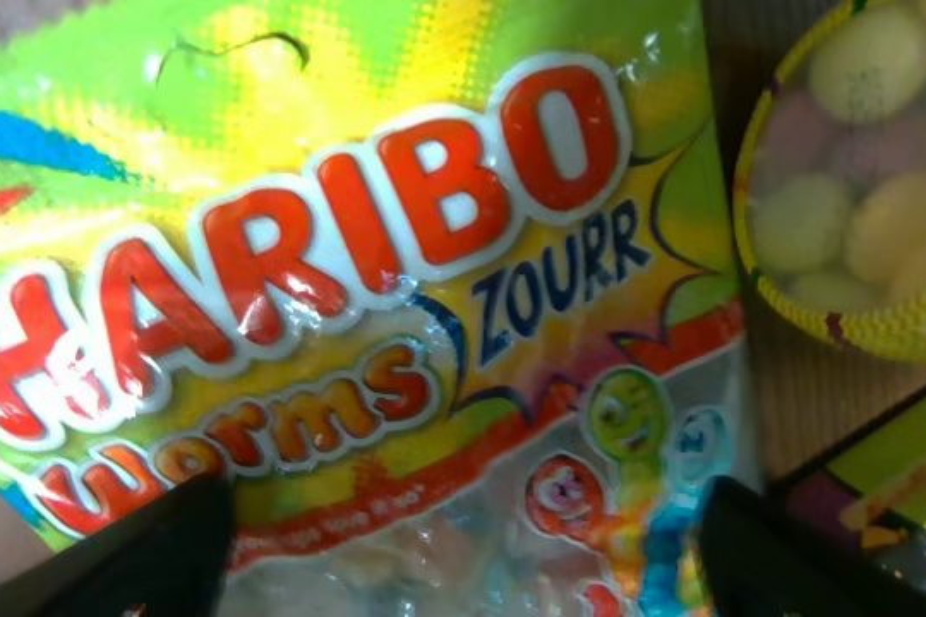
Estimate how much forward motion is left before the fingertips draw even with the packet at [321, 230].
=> about 0.4 inches
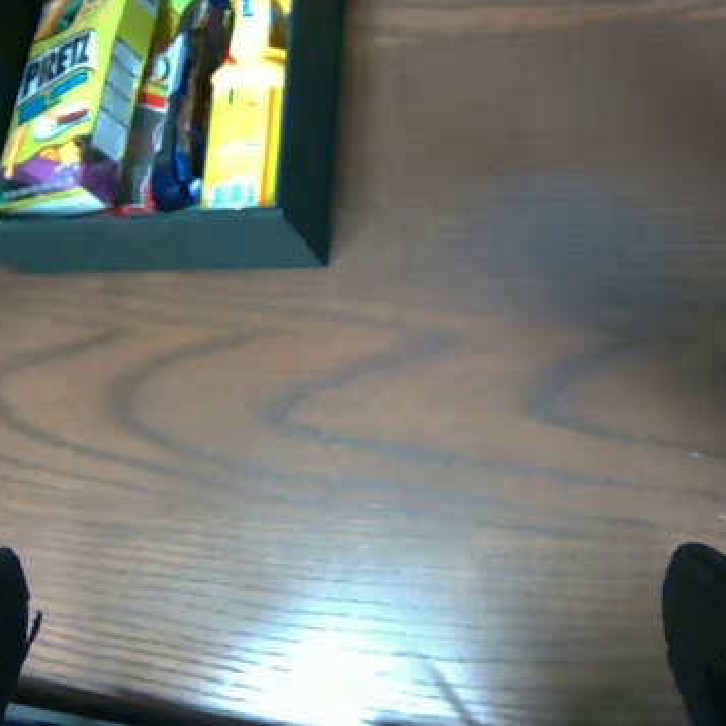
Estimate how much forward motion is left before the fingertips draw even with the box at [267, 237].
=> about 10.3 inches
